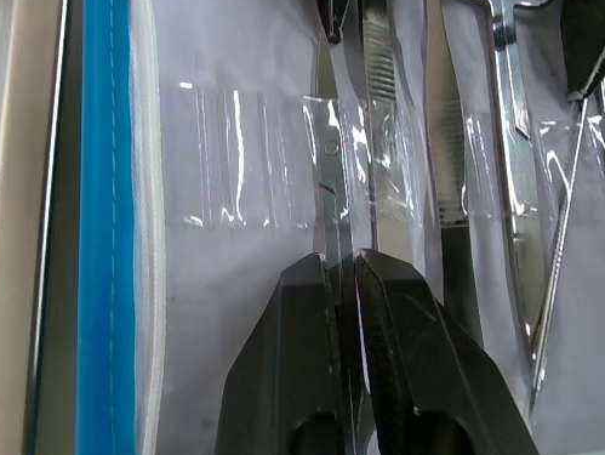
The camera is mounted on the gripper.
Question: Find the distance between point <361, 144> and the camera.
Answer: 11.9 cm.

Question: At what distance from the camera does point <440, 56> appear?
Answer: 13.6 cm.

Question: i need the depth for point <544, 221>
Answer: 13.3 cm.

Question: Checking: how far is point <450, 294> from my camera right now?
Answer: 12.0 cm.

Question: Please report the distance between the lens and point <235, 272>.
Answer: 10.1 cm.

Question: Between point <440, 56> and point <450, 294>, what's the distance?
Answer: 6.8 cm.

